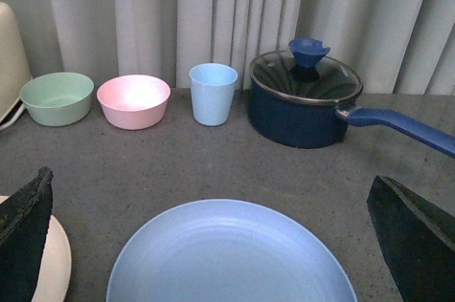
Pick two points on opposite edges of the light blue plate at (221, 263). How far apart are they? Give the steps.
Real size ≈ 21.2 cm
Edges: (115, 262), (338, 262)
Apparent size = 338 - 115 = 223 px
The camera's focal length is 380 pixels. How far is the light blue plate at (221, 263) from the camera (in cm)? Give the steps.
Depth = focal length · real size / apparent size = 380 · 21.2 / 223 = 36.1 cm
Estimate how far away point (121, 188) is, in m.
0.487
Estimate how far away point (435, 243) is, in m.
0.077
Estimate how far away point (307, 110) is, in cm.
52.5
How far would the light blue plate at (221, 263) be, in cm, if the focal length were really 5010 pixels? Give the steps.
Depth = focal length · real size / apparent size = 5010 · 21.2 / 223 = 476.3 cm
